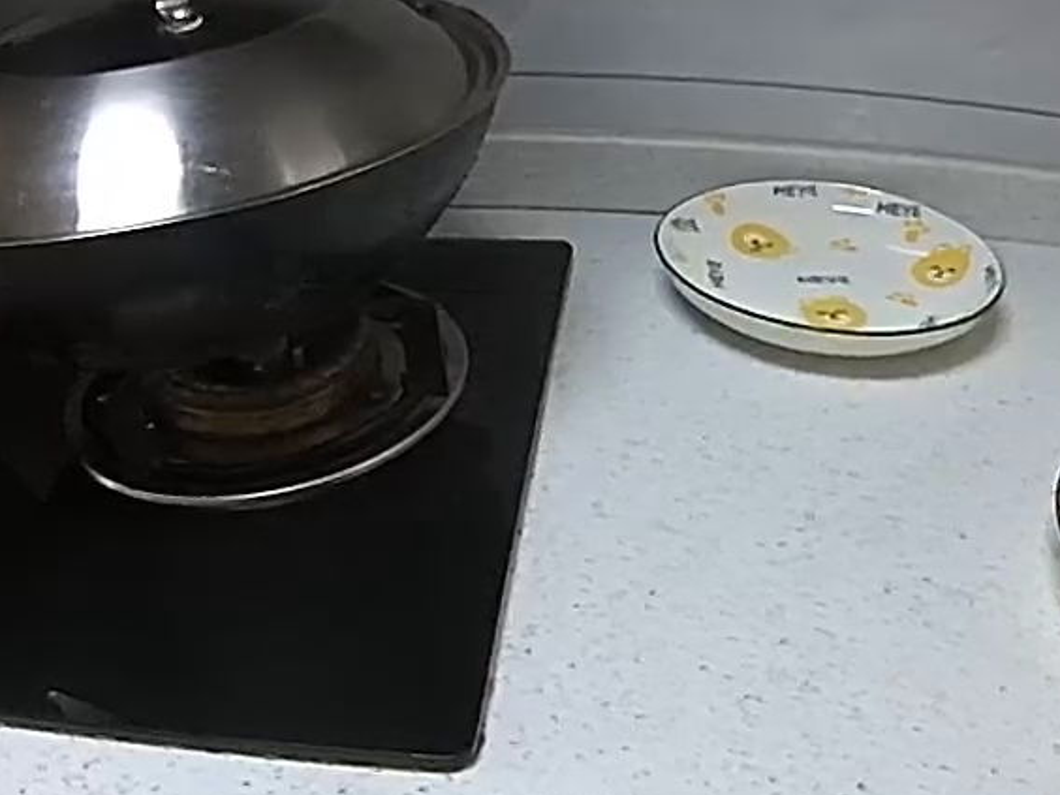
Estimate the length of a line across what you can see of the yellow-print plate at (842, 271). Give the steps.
Actual size ≈ 19.8 cm
Edges: (664, 267), (1000, 267)
Size in the image = 1000 - 664 = 336 px
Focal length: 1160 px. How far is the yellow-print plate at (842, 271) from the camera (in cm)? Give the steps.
Depth = focal length × actual size / size in the image = 1160 × 19.8 / 336 = 68.4 cm
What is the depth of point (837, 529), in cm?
48.7
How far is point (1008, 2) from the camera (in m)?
0.642
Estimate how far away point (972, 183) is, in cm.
71.0
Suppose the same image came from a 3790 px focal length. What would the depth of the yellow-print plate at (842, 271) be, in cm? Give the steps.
Depth = focal length × actual size / size in the image = 3790 × 19.8 / 336 = 223.3 cm
